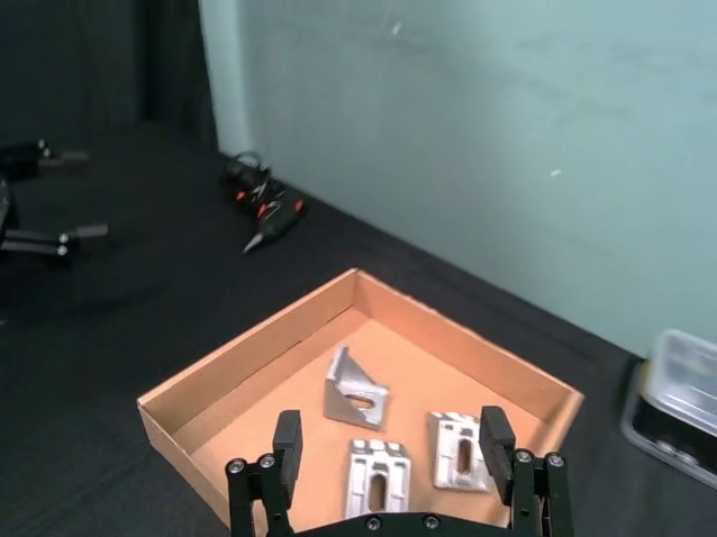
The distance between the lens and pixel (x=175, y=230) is 48.2 centimeters.
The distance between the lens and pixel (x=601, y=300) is 67.1 centimeters.
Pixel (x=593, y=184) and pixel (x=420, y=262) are 31.3 centimeters apart.
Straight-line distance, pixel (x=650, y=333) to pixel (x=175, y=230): 66.1 centimeters.
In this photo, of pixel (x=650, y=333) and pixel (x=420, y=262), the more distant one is pixel (x=650, y=333).
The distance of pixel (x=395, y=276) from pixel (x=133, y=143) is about 47.8 centimeters.
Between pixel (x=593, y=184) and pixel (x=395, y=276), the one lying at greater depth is pixel (x=593, y=184).
